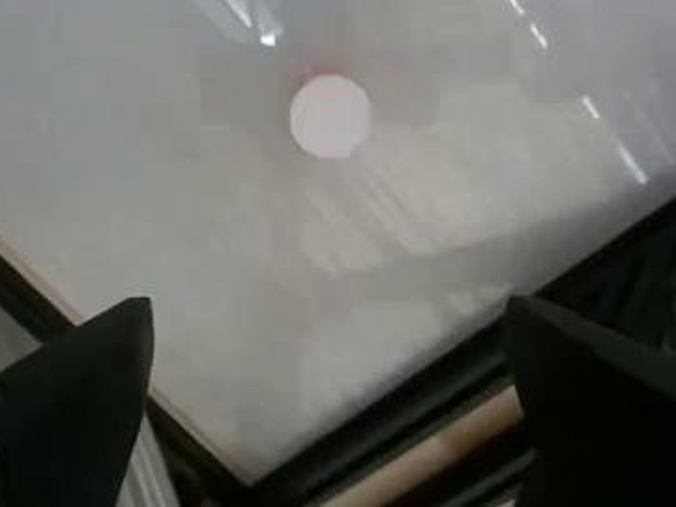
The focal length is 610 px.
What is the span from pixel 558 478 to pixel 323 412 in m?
0.213

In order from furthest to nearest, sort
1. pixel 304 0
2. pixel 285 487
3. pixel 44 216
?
pixel 285 487
pixel 44 216
pixel 304 0

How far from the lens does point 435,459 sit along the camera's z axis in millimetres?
287

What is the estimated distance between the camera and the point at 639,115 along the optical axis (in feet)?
0.808

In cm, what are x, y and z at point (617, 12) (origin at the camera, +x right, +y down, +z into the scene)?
(10.3, -9.0, 23.1)

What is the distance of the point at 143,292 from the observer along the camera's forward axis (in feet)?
0.903

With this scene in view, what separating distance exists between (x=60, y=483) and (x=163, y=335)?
0.722ft

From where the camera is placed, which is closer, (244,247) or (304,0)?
(304,0)

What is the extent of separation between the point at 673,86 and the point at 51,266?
0.888ft

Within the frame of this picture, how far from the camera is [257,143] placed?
24.9 cm

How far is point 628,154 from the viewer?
0.828 feet

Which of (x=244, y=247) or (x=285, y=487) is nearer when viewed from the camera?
(x=244, y=247)

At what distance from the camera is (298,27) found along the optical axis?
232 millimetres

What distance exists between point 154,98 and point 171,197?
0.042 metres

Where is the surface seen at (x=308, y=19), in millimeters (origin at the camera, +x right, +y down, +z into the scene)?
(-12, -90, 231)

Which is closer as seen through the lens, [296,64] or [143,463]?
[296,64]

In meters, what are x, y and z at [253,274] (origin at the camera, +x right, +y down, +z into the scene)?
(-0.038, 0.009, 0.272)

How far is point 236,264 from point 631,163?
0.169 meters

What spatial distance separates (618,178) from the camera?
25.6 cm

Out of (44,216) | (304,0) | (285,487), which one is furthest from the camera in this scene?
(285,487)

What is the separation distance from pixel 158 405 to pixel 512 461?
166 mm

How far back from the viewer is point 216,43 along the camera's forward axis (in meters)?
0.234

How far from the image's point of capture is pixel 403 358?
288mm
